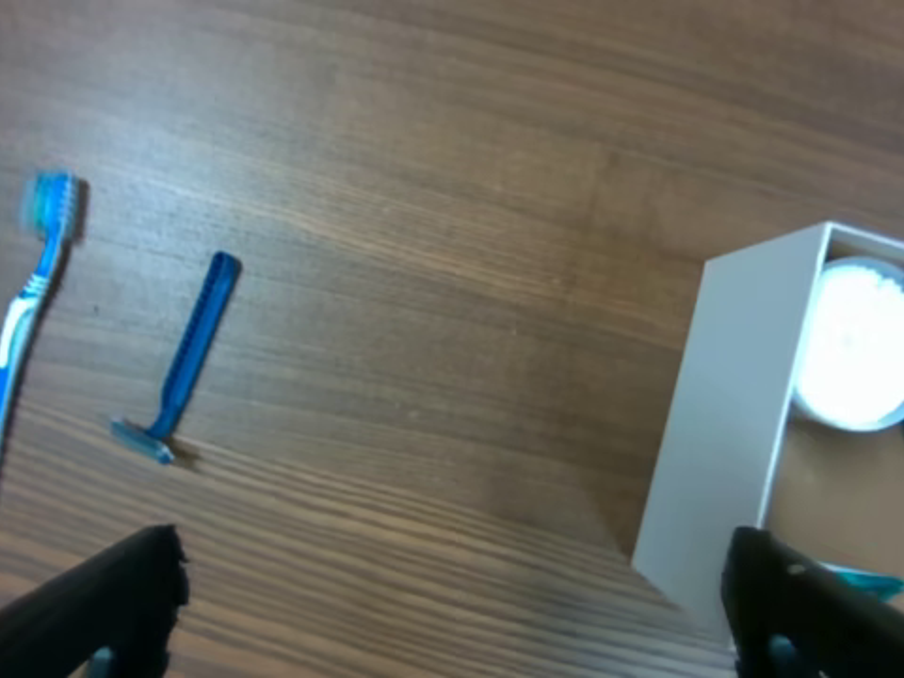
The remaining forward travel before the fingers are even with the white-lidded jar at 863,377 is 17.3 centimeters.
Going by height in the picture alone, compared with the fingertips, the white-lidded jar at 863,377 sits higher.
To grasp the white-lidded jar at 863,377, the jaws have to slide right.
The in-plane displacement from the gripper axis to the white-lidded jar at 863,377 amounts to 18.7 centimeters to the right and 6.6 centimeters down.
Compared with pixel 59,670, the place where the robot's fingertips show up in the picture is higher.
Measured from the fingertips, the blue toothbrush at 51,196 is 32.7 centimeters away.
